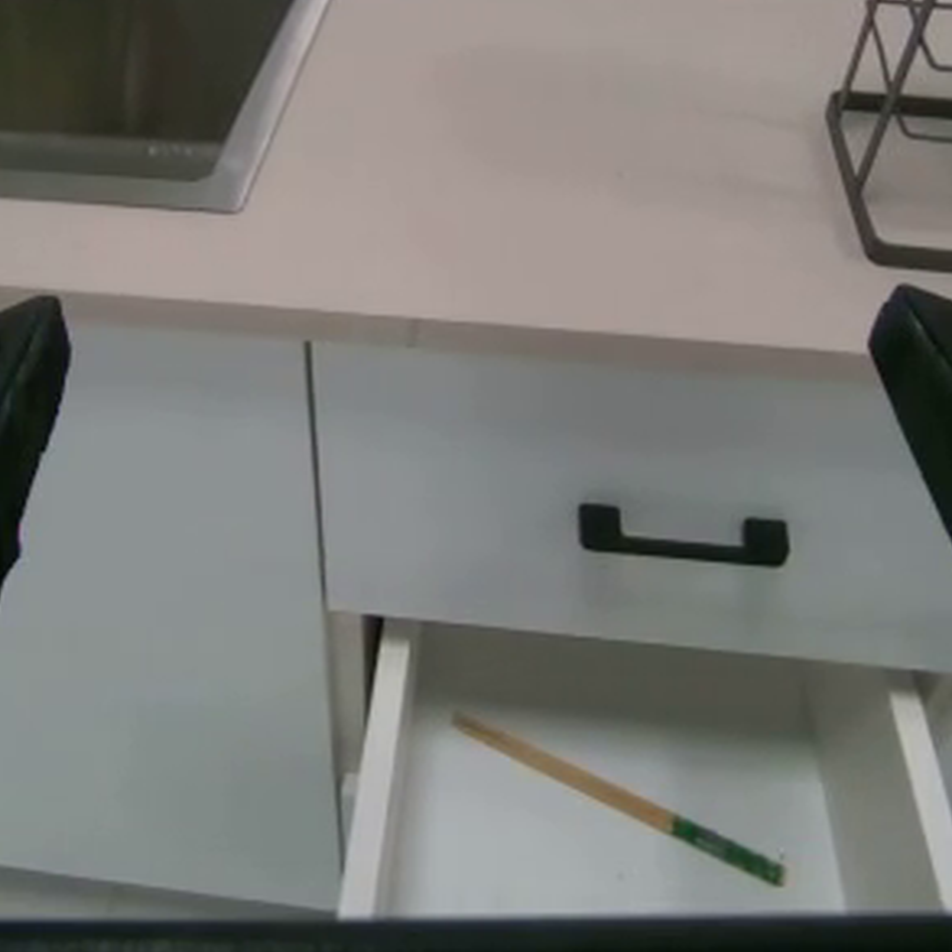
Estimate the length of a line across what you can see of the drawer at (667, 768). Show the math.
Physical size: about 32.3 cm
Opposite edges: (362, 768), (937, 768)
Size in the image = 937 - 362 = 575 px
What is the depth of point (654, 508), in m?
0.528
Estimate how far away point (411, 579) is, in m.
0.582
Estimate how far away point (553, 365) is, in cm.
46.8
